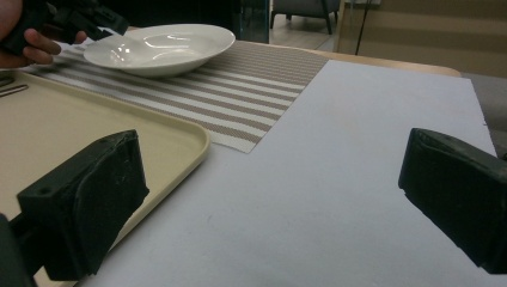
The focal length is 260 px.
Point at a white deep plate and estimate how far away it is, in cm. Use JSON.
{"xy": [159, 50], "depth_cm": 43.6}
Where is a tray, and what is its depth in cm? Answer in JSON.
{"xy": [56, 116], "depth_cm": 27.9}
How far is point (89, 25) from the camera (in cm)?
37.2
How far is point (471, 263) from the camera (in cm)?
14.2
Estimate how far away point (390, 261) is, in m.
0.14
